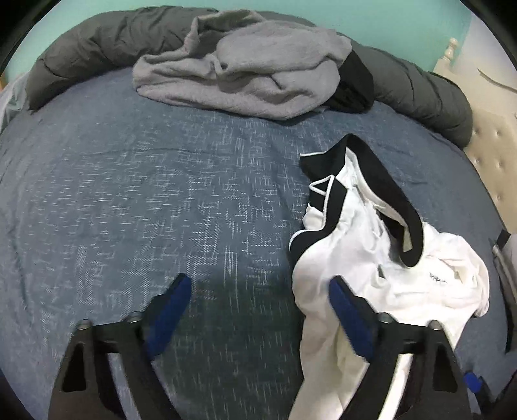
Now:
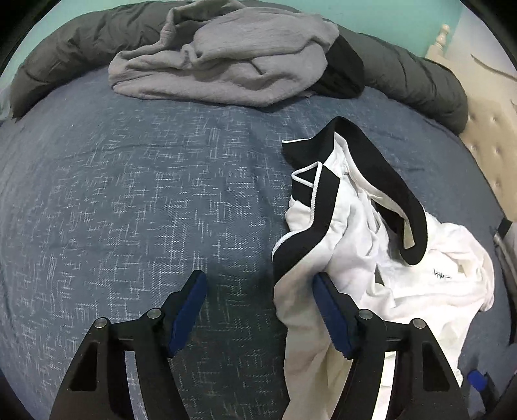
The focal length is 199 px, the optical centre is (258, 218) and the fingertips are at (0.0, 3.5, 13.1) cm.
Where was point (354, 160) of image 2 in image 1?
[362, 173]
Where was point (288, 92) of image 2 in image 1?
[305, 108]
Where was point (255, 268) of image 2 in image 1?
[278, 263]
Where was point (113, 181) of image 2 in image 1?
[146, 180]
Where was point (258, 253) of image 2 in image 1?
[281, 250]
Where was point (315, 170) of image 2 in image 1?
[328, 182]
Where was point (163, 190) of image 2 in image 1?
[196, 192]
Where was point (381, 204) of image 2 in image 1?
[384, 213]
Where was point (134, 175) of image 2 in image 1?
[167, 176]
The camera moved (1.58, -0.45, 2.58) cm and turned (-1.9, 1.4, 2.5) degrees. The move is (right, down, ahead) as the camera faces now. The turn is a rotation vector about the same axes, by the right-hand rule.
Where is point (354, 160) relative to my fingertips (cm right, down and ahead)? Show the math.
Same point in image 1: (362, 173)
Lens distortion: too large to triangulate
Depth by eye: about 15.7 cm
Right of the camera: about 8.5 cm
Down from the camera: about -5.2 cm
From the fingertips = (right, down, depth) - fingertips = (8.5, -5.2, 15.7) - (0.0, 3.5, 13.1) = (8.5, -8.7, 2.6) cm
Between the fingers? no
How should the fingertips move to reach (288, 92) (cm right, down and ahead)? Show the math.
Same point in image 1: (305, 108)
Lens distortion: too large to triangulate
Depth by eye: about 24.5 cm
Right of the camera: about 4.3 cm
Down from the camera: about -18.4 cm
From the fingertips = (right, down, depth) - fingertips = (4.3, -18.4, 24.5) - (0.0, 3.5, 13.1) = (4.3, -21.9, 11.4) cm
Between the fingers? no
